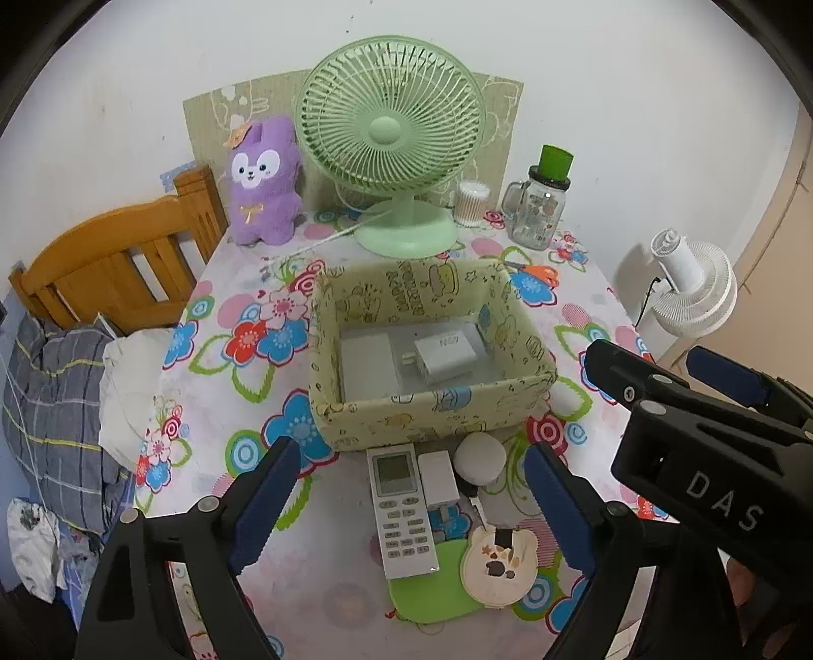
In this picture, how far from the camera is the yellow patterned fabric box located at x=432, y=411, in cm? 22.7 cm
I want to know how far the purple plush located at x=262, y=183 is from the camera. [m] 0.395 m
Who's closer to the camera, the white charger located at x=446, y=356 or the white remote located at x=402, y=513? the white remote
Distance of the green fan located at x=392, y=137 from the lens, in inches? 10.7 in
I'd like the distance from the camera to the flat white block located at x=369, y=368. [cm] 30.2 cm
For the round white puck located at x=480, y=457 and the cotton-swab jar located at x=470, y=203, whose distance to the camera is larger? the cotton-swab jar
